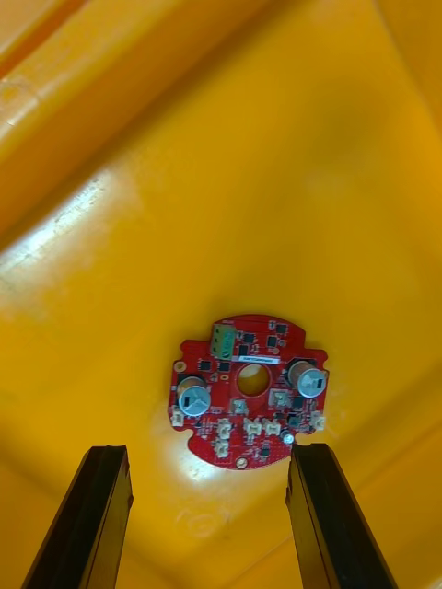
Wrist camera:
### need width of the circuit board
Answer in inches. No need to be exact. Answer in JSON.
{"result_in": 4}

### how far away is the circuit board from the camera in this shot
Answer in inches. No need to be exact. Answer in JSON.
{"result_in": 8}

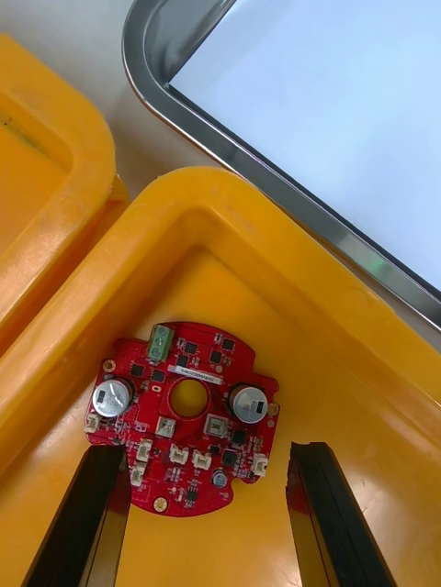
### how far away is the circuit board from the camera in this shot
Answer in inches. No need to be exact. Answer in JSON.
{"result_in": 7}

